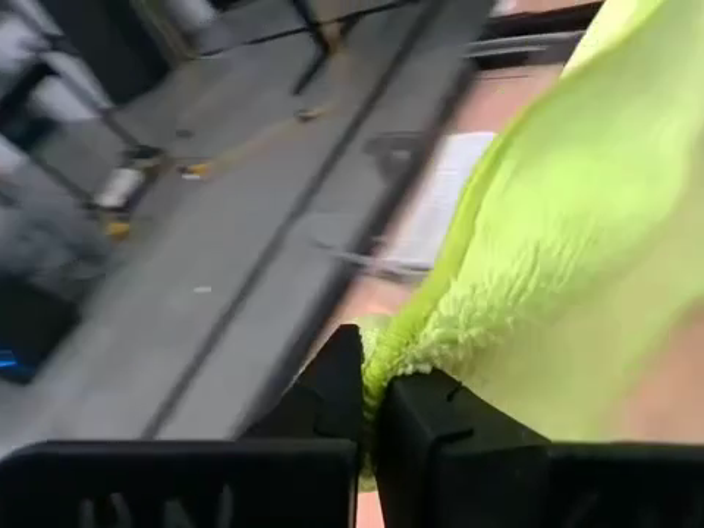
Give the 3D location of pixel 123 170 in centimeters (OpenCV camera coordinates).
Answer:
(-161.8, -66.0, 325.7)

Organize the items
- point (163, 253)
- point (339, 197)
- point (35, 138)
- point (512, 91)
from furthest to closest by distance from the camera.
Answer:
1. point (35, 138)
2. point (163, 253)
3. point (339, 197)
4. point (512, 91)

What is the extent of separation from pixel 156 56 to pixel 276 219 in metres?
2.362

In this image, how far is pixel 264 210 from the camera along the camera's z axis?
2356mm

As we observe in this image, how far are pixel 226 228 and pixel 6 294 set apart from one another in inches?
48.18

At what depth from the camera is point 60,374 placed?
242.3 cm

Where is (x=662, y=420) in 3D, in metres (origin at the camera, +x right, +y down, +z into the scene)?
(0.194, 0.098, 0.308)

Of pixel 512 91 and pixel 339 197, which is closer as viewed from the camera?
pixel 512 91

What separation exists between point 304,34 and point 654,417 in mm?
3636

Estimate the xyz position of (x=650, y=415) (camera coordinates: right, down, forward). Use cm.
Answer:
(18.9, 9.7, 31.2)

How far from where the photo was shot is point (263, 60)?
3490mm

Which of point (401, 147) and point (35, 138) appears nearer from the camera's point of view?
point (401, 147)

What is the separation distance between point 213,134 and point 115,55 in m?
1.160

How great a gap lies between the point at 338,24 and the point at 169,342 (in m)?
2.243

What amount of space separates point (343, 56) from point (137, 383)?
218.8cm

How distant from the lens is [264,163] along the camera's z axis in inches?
103.34

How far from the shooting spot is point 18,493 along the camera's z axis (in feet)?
0.110

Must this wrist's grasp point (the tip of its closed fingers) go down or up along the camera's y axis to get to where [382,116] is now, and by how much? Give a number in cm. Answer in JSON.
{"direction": "up", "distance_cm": 73.3}

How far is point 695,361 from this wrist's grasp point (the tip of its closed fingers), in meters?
0.306

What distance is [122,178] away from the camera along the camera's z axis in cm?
320.1

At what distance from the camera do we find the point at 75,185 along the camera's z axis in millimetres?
3167

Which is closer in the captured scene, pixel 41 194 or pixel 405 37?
pixel 405 37

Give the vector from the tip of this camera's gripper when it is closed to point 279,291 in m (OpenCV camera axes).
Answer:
(-0.307, 0.092, 1.845)

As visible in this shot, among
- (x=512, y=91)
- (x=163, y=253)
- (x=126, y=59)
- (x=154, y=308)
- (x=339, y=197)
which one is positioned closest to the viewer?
(x=512, y=91)

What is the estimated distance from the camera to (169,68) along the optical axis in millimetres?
3792

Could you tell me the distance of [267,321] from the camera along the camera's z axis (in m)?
1.881

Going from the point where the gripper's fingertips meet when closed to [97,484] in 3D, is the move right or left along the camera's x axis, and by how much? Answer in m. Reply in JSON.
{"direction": "left", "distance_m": 0.022}
